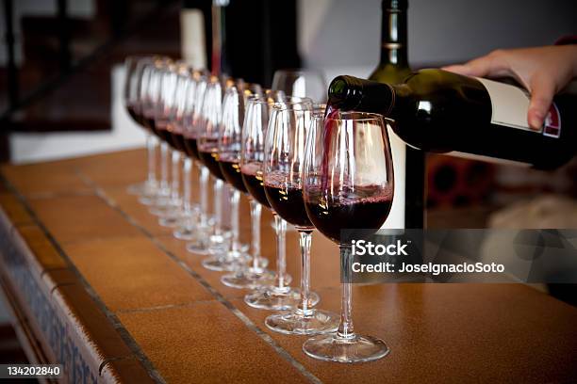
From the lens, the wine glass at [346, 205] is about 1.039 metres away.
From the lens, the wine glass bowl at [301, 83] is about 1.506 metres away.
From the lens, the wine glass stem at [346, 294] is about 1.062 metres away.
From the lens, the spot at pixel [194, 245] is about 1.402 metres away.
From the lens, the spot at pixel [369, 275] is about 1.248 metres away.
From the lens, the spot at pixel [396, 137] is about 1.240 metres away.
